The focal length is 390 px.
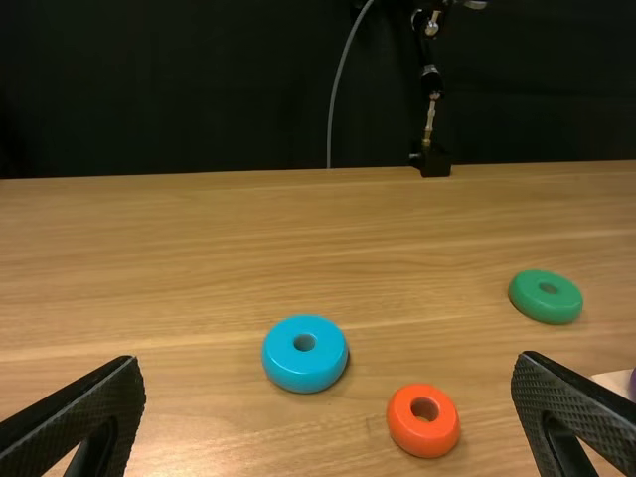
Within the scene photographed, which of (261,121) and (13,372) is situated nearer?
(13,372)

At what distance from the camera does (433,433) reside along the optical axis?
21.8 cm

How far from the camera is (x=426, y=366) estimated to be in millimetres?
285

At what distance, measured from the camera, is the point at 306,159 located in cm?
71.0

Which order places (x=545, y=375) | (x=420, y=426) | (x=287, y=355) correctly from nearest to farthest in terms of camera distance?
(x=545, y=375)
(x=420, y=426)
(x=287, y=355)

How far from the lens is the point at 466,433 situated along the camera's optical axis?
239 millimetres

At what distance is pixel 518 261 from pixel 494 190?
0.190 meters

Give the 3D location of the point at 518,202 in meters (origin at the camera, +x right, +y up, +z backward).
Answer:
(0.271, 0.047, -0.532)

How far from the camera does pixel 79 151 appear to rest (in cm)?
64.3

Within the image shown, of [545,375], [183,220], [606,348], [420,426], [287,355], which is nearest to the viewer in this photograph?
[545,375]

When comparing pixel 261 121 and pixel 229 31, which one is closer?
pixel 229 31

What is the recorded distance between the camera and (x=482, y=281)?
1.228 feet

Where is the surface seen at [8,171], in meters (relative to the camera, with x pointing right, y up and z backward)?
(-0.512, 0.106, -0.629)

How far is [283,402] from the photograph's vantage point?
0.255 meters

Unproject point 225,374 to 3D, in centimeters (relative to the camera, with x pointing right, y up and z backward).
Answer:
(-6.8, -9.7, -27.4)

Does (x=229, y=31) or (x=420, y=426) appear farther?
(x=229, y=31)

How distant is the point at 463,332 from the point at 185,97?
0.549 m

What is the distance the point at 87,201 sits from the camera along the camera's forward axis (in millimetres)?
500

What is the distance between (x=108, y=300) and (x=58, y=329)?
0.142 feet

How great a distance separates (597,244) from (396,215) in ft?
0.758

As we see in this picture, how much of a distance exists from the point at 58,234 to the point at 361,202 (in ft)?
1.184

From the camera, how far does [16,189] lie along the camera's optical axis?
0.527 m

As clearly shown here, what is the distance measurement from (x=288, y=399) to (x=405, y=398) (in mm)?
77
